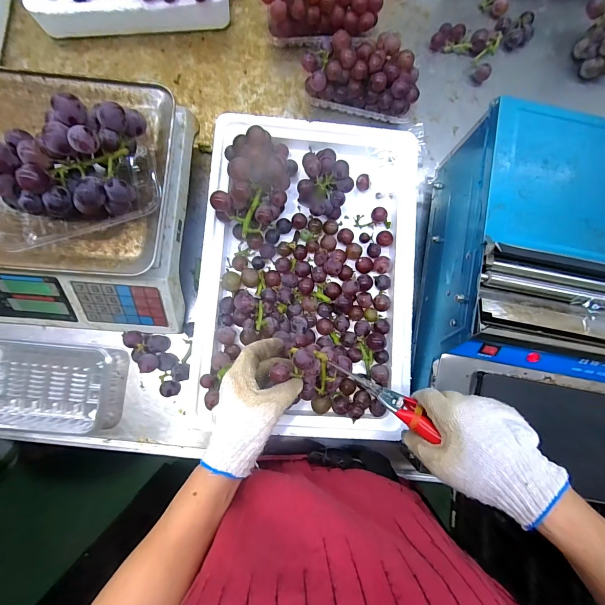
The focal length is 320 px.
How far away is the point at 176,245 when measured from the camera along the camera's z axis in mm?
422

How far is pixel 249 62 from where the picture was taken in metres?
0.540

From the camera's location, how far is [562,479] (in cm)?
25.9

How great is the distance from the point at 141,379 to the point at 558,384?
558mm

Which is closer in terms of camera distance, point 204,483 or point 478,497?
point 478,497

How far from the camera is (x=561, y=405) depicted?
409 mm

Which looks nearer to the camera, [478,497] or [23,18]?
[478,497]

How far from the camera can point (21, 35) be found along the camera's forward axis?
0.535 metres

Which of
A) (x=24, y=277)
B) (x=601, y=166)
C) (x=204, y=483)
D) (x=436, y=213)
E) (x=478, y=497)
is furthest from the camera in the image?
(x=436, y=213)

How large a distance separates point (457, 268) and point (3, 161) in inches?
19.47

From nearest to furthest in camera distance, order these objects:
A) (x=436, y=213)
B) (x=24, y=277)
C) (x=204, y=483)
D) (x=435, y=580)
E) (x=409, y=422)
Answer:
(x=435, y=580)
(x=204, y=483)
(x=409, y=422)
(x=24, y=277)
(x=436, y=213)

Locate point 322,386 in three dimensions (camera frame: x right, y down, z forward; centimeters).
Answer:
(2.4, 10.3, 39.8)

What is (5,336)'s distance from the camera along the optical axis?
0.457 meters

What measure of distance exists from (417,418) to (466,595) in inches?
5.56

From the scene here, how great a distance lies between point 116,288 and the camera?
0.412 meters

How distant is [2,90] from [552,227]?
0.672 meters

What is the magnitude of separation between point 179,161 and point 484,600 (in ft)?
1.678

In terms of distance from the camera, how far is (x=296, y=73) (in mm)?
538

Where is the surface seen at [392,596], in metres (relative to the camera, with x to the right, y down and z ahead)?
(0.055, 0.180, 0.198)

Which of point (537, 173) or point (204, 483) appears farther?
point (537, 173)

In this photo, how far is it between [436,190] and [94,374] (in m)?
0.575

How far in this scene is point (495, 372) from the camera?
397 millimetres

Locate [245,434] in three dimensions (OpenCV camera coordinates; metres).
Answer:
(-0.054, 0.126, 0.307)
